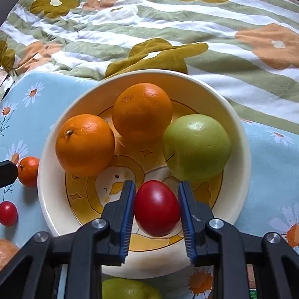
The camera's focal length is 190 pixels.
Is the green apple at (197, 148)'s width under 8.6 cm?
Yes

